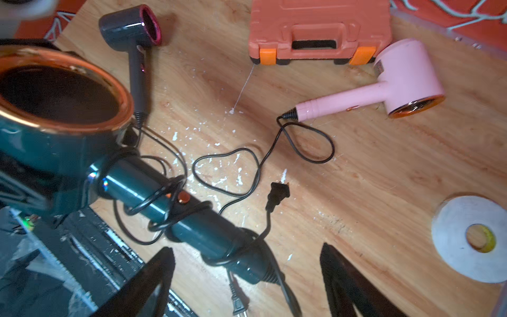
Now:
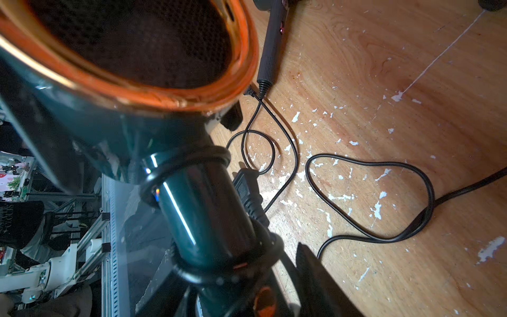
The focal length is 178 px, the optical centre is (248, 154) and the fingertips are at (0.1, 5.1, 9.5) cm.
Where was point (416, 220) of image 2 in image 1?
[255, 176]
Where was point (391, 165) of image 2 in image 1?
[239, 151]
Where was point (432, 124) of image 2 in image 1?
[250, 123]
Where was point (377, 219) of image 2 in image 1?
[241, 185]
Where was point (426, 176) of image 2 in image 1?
[253, 152]
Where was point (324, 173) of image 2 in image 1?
[205, 170]
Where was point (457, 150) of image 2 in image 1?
[262, 134]
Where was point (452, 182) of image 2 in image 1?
[264, 151]
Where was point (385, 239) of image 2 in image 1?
[246, 194]
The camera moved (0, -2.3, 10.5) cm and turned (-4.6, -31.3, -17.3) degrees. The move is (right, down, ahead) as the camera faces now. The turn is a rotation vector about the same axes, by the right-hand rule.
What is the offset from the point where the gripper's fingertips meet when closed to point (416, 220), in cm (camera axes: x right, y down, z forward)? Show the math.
Match in image 1: (255, 176)
Lens distortion: small
With the camera's turn undone = (255, 176) rotated by (4.6, 31.3, 17.3) degrees = (357, 182)
Shift in x = 357 − 416 = -59 px
Pixels from centre = 357 − 248 = 109 px
Depth = (focal length × move right − pixels from centre × move ahead) ÷ shift = (178 × 0 − 109 × 10.5) ÷ (-59) = (0 − 1144.5) ÷ (-59) = -1144.5 ÷ (-59) = 19.4 cm
Right of the camera ≈ 18.5 cm
Down from the camera ≈ 6.7 cm
Offset = (right, down, depth) − fingertips = (18.5, 6.7, 19.4) − (0.1, 5.1, 9.5) = (18.4, 1.6, 9.9) cm
Between the fingers? no
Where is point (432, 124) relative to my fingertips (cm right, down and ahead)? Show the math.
Match in image 1: (250, 123)
Lens distortion: small
With the camera's turn undone = (250, 123) rotated by (4.6, 31.3, 17.3) degrees = (373, 120)
Shift in x = 373 − 432 = -59 px
Pixels from centre = 373 − 248 = 125 px
Depth = (focal length × move right − pixels from centre × move ahead) ÷ shift = (178 × 0 − 125 × 10.5) ÷ (-59) = (0 − 1312.5) ÷ (-59) = -1312.5 ÷ (-59) = 22.2 cm
Right of the camera ≈ 23.2 cm
Down from the camera ≈ -3.5 cm
Offset = (right, down, depth) − fingertips = (23.2, -3.5, 22.2) − (0.1, 5.1, 9.5) = (23.1, -8.6, 12.7) cm
Between the fingers? no
